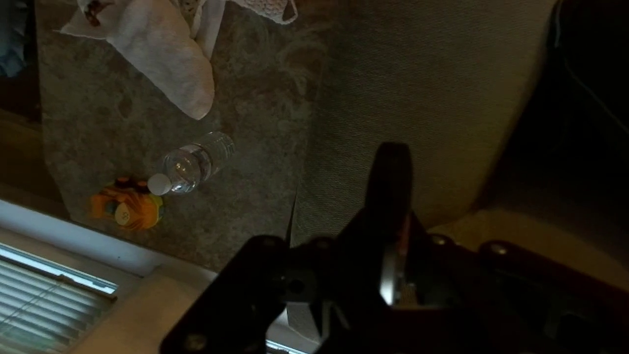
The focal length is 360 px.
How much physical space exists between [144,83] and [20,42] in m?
0.402

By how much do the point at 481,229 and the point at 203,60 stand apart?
0.473 meters

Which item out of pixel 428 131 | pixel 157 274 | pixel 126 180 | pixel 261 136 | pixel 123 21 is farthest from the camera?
pixel 157 274

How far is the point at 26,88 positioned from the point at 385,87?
1.537 m

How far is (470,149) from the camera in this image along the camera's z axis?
0.448m

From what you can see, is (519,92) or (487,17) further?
(519,92)

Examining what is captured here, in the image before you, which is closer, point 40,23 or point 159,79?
point 159,79

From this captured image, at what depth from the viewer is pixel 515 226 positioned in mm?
449

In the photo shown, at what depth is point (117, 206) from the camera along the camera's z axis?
68.1cm

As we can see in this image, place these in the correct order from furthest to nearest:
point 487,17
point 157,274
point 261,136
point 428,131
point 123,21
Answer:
1. point 157,274
2. point 261,136
3. point 123,21
4. point 428,131
5. point 487,17

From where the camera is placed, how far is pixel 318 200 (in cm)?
49.0

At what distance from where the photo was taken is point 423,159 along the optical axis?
44.1 cm

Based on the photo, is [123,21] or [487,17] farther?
[123,21]

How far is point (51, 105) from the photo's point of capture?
70.4 cm

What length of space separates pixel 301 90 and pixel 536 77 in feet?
1.059

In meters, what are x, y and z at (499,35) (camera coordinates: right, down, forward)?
(0.196, -0.150, 0.382)

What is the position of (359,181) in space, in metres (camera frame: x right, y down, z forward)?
(0.056, 0.006, 0.457)

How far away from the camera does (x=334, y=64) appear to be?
0.449 metres

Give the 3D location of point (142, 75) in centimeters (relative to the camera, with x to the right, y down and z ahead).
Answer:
(-30.3, -17.8, 63.9)

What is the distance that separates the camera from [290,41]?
56.1 cm

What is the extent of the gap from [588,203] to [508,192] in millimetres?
91

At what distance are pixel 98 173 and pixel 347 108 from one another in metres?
0.569

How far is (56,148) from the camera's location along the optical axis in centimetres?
73.8
